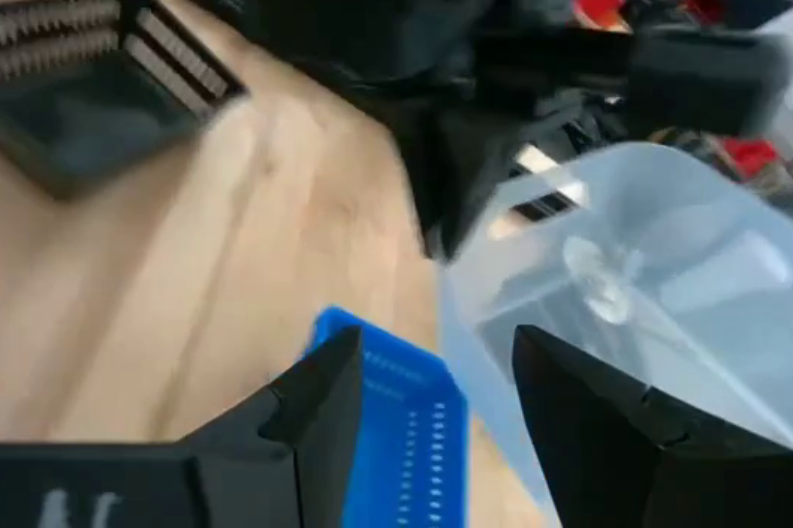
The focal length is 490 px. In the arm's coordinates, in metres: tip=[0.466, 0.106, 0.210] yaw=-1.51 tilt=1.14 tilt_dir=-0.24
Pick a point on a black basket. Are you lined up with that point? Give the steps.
Black basket: pixel (78, 77)
Where the gripper would land, going straight down: (193, 517)
Gap right in the picture ≈ -0.153 m
Gap up in the picture ≈ 0.257 m
Picture right, in the arm's axes = (cos(yaw), sin(yaw)) = (cos(-1.51), sin(-1.51)) = (0.061, -0.998)
Picture up, in the arm's axes = (-sin(yaw), cos(yaw)) = (0.998, 0.061)
Move = gap right × picture right + gap up × picture up = -0.153 × (0.061, -0.998) + 0.257 × (0.998, 0.061) = (0.247, 0.168) m
New position = tip + move = (0.466, 0.106) + (0.247, 0.168) = (0.713, 0.274) m
Distance to move = √(0.247² + 0.168²) = 0.299 m
Lined up (within 0.02 m)? 0.299 ≥ 0.02, so no
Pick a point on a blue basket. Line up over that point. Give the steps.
Blue basket: pixel (407, 480)
Where the gripper would land, going straight down: (193, 517)
Gap right in the picture ≈ 0.123 m
Gap up in the picture ≈ 0.033 m
Picture right, in the arm's axes = (cos(yaw), sin(yaw)) = (cos(-1.51), sin(-1.51)) = (0.061, -0.998)
Picture up, in the arm's axes = (-sin(yaw), cos(yaw)) = (0.998, 0.061)
Move = gap right × picture right + gap up × picture up = 0.123 × (0.061, -0.998) + 0.033 × (0.998, 0.061) = (0.040, -0.121) m
New position = tip + move = (0.466, 0.106) + (0.040, -0.121) = (0.506, -0.015) m
Distance to move = √(0.040² + (-0.121)²) = 0.127 m
Lined up to begin with (within 0.02 m)? 0.127 ≥ 0.02, so no
